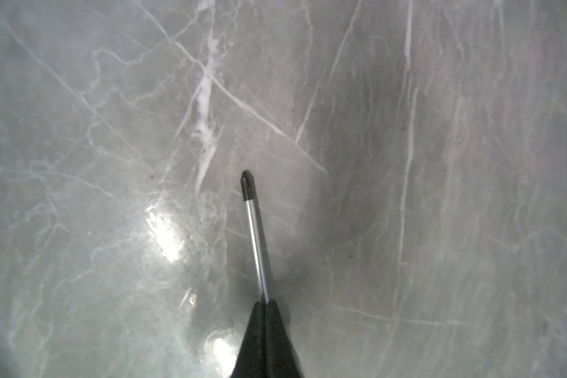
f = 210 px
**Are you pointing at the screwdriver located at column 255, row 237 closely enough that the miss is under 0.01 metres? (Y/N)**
N

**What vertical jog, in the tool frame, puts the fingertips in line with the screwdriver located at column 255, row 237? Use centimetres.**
2.4 centimetres up

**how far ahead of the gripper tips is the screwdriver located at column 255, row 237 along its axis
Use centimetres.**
1.9 centimetres

